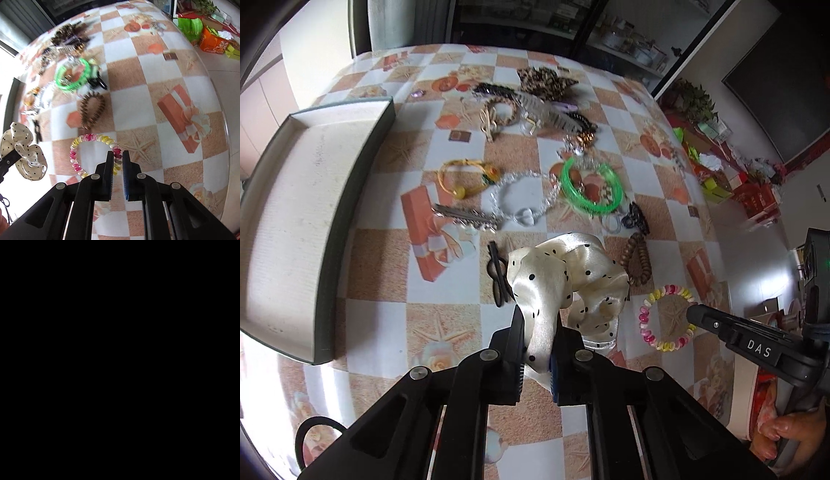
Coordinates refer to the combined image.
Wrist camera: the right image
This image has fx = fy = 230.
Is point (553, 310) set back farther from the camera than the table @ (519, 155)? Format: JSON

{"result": false}

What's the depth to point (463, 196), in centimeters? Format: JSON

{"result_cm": 20.5}

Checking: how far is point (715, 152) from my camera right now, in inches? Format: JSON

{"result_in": 42.3}

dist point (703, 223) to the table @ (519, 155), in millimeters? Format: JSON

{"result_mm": 301}

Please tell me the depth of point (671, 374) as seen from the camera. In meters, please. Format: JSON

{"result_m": 0.209}

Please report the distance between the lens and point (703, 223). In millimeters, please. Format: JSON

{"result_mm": 297}

